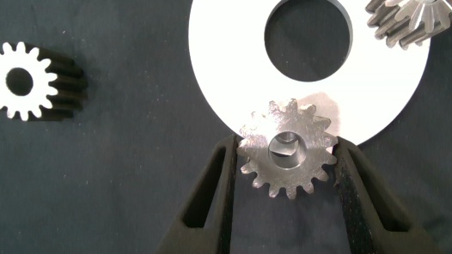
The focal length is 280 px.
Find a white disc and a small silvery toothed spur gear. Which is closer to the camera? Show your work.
White disc: at (361, 97), depth ~ 16.3 cm
Small silvery toothed spur gear: at (292, 163), depth ~ 12.0 cm
Compare the depths: 12.0 < 16.3
Closer to the camera: small silvery toothed spur gear
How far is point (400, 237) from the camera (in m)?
0.075
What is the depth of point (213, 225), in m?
0.077
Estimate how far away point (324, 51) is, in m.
0.166
